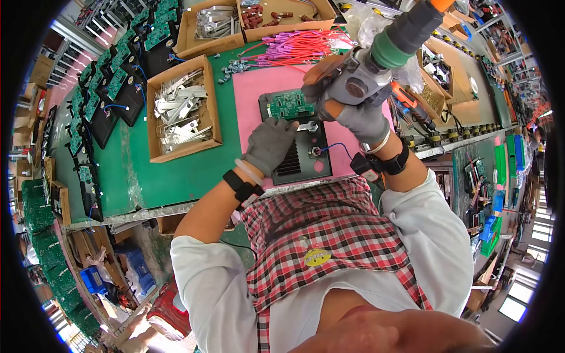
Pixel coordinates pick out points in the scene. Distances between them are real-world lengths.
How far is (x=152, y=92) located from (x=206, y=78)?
0.18m

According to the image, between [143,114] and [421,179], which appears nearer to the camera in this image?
[421,179]

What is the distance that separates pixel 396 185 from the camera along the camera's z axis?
0.28 m

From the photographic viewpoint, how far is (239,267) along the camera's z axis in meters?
0.30

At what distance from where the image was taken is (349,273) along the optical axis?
0.684 feet

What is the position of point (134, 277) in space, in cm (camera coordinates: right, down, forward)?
(-106.8, 75.1, 78.0)

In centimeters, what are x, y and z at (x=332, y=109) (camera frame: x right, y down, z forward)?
(5.0, -6.6, 17.5)

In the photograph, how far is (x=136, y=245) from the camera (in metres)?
0.99

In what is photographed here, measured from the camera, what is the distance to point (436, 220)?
178 mm

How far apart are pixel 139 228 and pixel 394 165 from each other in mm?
1558

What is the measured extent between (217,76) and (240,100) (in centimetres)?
9.6

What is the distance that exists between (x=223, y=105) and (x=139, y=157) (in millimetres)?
272

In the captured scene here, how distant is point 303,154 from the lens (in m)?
0.38

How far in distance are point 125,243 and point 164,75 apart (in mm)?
1449

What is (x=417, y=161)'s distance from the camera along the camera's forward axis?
0.25 meters

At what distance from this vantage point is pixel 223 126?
38.1cm

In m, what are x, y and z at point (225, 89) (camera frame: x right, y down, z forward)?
(-0.137, -0.196, 0.380)

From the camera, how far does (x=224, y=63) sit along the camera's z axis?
38.0 centimetres

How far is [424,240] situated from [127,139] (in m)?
0.68
